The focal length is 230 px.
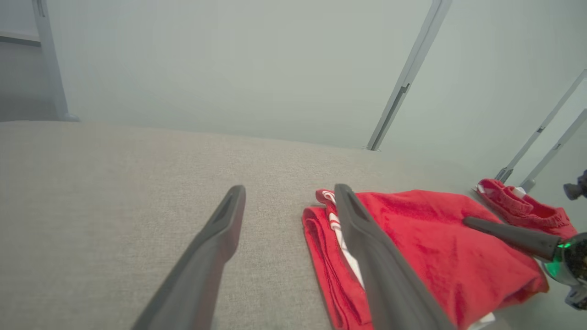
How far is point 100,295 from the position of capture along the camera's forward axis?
0.149 metres

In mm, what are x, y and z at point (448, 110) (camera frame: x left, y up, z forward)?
(-608, 194, 866)

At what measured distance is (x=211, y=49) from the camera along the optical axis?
0.575m

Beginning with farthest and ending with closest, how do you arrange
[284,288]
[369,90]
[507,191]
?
[369,90] > [507,191] > [284,288]

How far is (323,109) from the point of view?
0.746m

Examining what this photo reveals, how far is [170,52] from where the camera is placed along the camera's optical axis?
0.555m

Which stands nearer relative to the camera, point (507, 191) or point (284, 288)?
point (284, 288)

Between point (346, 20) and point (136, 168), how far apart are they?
62.5 cm

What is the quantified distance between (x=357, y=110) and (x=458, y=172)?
1.177 feet

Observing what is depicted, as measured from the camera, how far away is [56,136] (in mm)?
294

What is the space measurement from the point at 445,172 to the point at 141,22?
78.5 centimetres

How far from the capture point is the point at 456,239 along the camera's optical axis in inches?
8.39

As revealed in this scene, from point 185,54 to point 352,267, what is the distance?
60.9 cm

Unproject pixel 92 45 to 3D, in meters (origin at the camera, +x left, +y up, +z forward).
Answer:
(0.466, 0.270, 0.506)

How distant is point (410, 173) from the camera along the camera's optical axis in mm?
442

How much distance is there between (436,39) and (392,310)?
2.922ft

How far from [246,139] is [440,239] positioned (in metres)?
0.317

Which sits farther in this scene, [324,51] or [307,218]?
[324,51]

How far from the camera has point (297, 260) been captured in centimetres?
20.8

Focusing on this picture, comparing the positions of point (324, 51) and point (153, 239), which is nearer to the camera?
point (153, 239)

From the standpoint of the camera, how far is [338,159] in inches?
16.48

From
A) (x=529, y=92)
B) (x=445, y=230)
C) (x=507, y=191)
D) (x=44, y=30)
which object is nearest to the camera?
(x=445, y=230)

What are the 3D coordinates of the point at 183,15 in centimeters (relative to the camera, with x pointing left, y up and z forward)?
(25.5, 34.2, 52.0)
